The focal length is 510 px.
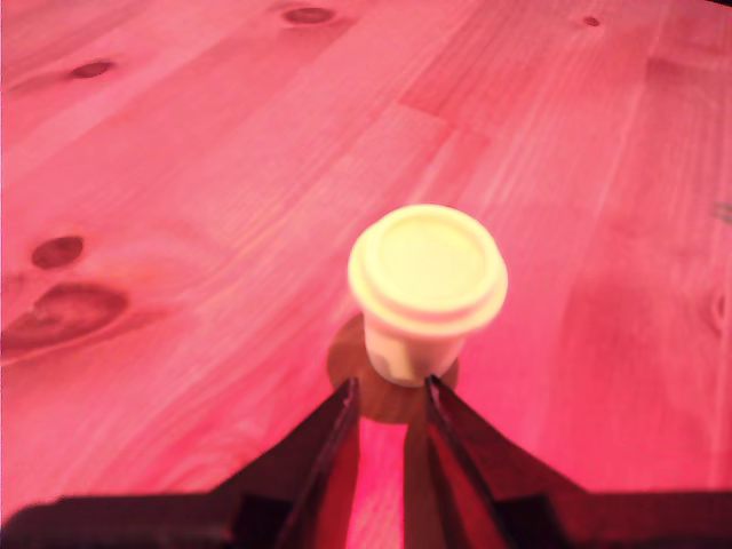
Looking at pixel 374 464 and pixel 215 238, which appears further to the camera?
pixel 215 238

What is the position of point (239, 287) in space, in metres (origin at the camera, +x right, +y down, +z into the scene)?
(-0.039, 0.003, 0.154)

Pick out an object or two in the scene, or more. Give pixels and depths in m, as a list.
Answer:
- reddish wooden table [170, 170]: 0.184 m

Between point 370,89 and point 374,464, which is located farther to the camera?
point 370,89

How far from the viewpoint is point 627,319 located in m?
0.156

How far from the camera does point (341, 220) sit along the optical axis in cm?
17.4

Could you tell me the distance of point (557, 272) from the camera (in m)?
0.166

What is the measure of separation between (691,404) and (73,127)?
22.4 cm

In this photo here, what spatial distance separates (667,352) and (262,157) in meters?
0.148

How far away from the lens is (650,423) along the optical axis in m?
0.135

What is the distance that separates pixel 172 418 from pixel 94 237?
2.73 inches

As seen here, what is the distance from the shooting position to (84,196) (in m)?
0.173

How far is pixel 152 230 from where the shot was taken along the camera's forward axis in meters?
0.165

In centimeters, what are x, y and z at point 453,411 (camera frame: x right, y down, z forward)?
(1.7, 2.7, 10.6)

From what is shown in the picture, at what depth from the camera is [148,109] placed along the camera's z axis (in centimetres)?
20.5

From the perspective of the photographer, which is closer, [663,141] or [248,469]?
[248,469]

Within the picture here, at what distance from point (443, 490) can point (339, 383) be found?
4.3 cm

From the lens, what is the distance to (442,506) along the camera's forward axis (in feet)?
0.342
